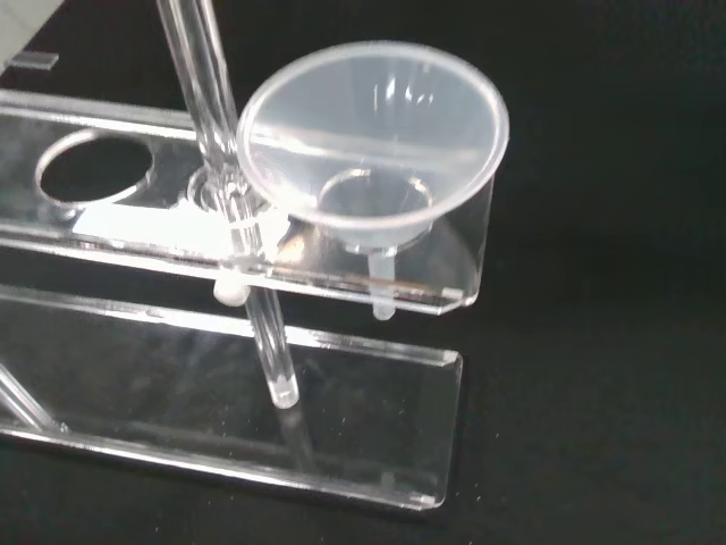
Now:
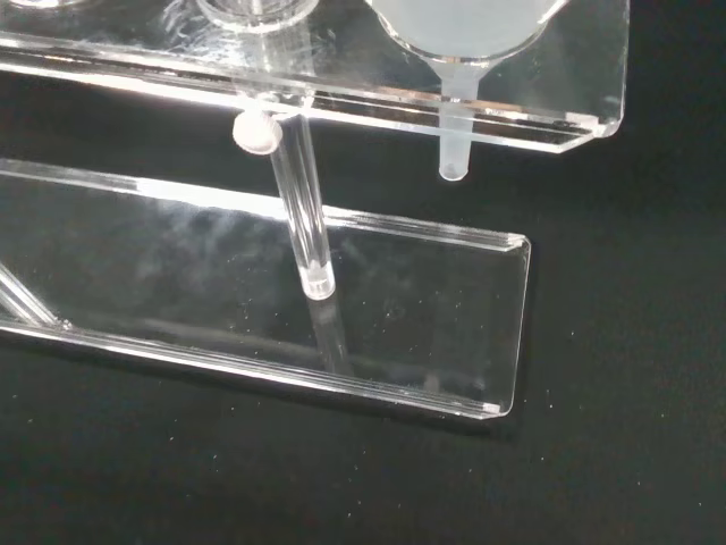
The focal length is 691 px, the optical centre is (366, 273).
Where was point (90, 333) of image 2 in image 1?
[85, 436]
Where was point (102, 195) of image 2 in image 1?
[103, 319]
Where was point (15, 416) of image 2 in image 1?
[22, 512]
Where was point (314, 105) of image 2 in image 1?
[272, 277]
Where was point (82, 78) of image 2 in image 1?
[101, 259]
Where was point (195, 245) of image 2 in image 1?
[181, 362]
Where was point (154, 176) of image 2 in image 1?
[148, 302]
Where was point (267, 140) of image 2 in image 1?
[238, 296]
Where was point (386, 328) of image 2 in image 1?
[341, 431]
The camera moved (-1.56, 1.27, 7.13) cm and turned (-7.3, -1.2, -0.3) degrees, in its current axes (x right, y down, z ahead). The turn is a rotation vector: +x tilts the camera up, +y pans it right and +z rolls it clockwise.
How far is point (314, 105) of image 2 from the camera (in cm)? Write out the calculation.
Match in image 1: (272, 277)
Lens distortion: small
With the camera's turn undone = (272, 277) rotated by (7.3, 1.2, 0.3) degrees = (286, 188)
Parallax in y = 188 − 105 = 83 px
Pixels from centre = 188 − 273 = -85 px
Depth = (focal length × move down − pixels from centre × move ahead) ÷ parallax = (691 × 1.27 − (-85) × 7.13) ÷ 83 = (877.57 − (-606.05)) ÷ 83 = 1483.62 ÷ 83 = 17.9 cm
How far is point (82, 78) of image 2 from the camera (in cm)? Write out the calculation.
Match in image 1: (101, 259)
Lens distortion: small
With the camera's turn undone = (101, 259) rotated by (7.3, 1.2, 0.3) degrees = (115, 169)
Parallax in y = 169 − 78 = 91 px
Pixels from centre = 169 − 273 = -104 px
Depth = (focal length × move down − pixels from centre × move ahead) ÷ parallax = (691 × 1.27 − (-104) × 7.13) ÷ 91 = (877.57 − (-741.52)) ÷ 91 = 1619.09 ÷ 91 = 17.8 cm
